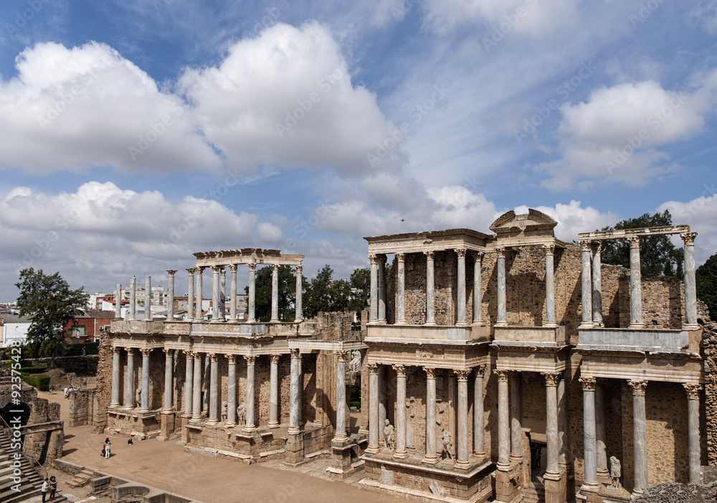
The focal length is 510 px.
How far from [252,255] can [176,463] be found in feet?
36.1

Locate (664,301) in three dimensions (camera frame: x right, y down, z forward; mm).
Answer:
(11112, 1798, 18516)

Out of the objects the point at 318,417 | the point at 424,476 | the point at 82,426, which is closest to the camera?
the point at 424,476

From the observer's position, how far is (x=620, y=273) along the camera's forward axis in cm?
1991

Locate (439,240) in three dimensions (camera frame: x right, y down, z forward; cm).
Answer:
(342, -48, 2142)

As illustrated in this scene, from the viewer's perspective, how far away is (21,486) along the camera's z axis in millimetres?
21109

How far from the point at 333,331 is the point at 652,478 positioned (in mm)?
16217

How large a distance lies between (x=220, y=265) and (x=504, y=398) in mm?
17181

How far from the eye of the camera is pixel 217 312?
29.2 metres

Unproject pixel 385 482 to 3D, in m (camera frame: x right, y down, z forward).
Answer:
(1.10, 9.45, 20.86)

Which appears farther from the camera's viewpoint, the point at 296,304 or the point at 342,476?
the point at 296,304

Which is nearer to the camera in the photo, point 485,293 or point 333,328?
point 485,293

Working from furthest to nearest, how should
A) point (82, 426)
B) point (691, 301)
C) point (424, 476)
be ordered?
1. point (82, 426)
2. point (424, 476)
3. point (691, 301)

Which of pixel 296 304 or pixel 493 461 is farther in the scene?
pixel 296 304

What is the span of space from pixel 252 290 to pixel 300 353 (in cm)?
445

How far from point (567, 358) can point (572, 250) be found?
436 cm

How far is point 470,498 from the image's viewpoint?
19094 millimetres

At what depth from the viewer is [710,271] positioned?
38188mm

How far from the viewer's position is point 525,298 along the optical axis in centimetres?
2158

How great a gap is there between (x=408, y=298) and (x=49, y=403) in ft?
68.0

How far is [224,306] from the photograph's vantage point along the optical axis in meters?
30.9

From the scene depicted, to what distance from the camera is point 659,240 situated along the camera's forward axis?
144 ft

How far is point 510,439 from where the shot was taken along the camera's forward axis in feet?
67.3
